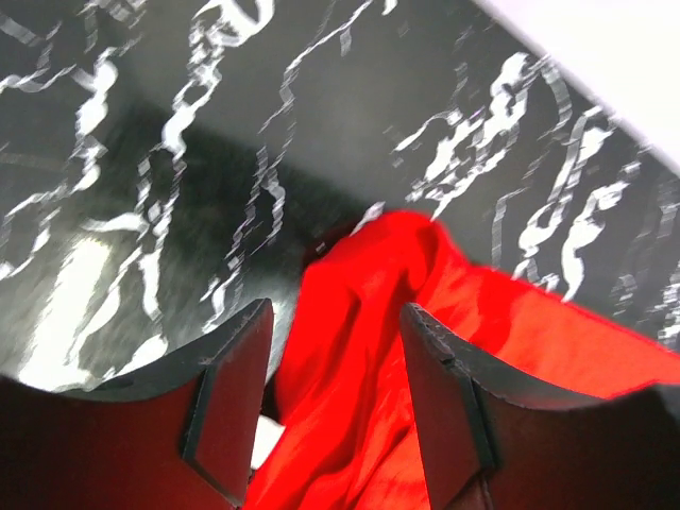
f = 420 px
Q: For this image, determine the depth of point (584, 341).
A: 293 millimeters, roughly.
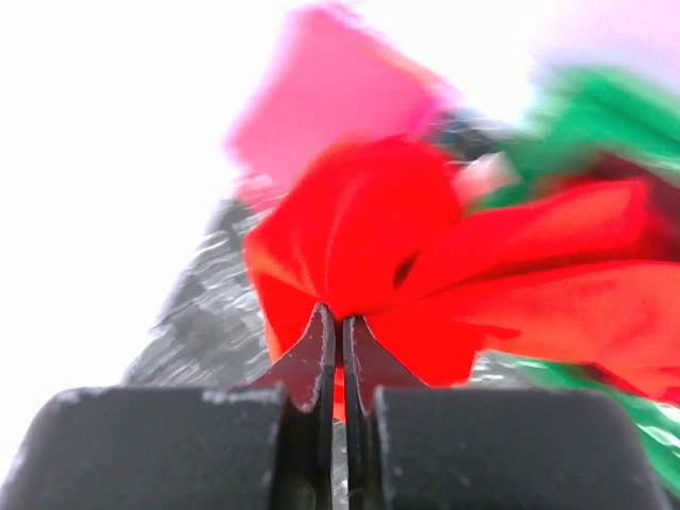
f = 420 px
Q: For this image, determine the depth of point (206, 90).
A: 492 millimeters, roughly.
